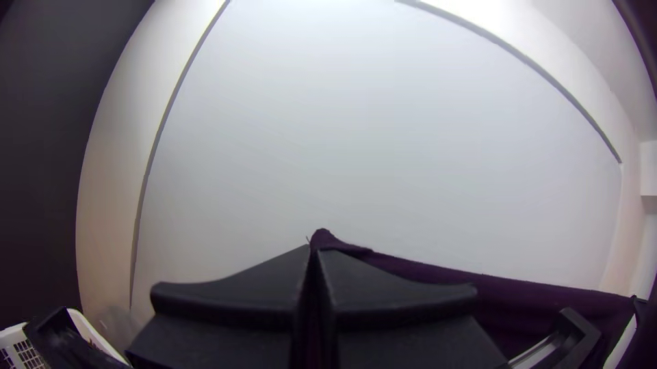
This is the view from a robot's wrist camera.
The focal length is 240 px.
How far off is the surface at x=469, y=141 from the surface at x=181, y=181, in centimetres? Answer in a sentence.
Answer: From the surface at x=181, y=181 to the surface at x=469, y=141 it is 76.5 centimetres.
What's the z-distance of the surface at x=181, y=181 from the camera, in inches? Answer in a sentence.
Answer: The surface at x=181, y=181 lies at roughly 23.8 inches from the camera.
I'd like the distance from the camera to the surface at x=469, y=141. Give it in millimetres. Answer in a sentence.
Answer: The surface at x=469, y=141 lies at roughly 463 millimetres from the camera.
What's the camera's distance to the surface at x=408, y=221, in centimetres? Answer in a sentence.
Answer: The surface at x=408, y=221 is at a depth of 48.9 centimetres.
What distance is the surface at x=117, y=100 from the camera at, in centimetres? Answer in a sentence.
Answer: The distance from the camera to the surface at x=117, y=100 is 69.4 centimetres.
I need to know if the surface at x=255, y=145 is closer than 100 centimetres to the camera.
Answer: yes
